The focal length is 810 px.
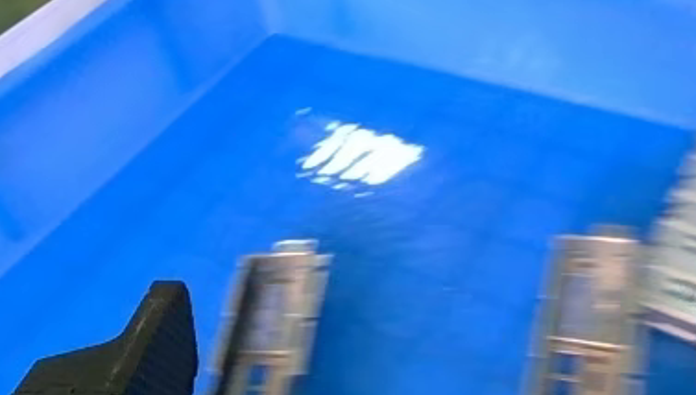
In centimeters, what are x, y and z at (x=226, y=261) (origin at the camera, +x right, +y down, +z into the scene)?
(-5.5, 3.0, 37.0)

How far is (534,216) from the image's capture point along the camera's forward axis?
0.349 metres

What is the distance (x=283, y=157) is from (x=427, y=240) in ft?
0.325

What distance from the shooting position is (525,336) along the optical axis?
30.6cm

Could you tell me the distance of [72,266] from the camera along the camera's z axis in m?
0.388

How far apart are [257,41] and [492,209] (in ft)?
0.675

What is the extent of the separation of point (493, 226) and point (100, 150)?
0.680 ft

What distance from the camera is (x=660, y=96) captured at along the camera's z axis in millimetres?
367

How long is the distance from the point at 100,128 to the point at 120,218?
50 millimetres

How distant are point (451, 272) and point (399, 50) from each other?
0.518 ft

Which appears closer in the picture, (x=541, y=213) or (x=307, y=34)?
(x=541, y=213)

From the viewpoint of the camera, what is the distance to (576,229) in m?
0.339

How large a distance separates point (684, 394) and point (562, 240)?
0.238ft

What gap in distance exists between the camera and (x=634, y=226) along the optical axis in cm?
33.3

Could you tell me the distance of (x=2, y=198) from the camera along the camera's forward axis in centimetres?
38.8

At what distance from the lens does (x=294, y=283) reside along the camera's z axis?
1.067 ft

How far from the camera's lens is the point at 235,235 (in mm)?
381

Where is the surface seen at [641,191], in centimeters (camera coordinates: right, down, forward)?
(12.9, -0.3, 34.7)

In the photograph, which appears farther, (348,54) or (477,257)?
(348,54)

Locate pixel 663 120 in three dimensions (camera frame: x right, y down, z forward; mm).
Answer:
(149, -36, 373)

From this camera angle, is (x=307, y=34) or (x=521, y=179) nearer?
(x=521, y=179)
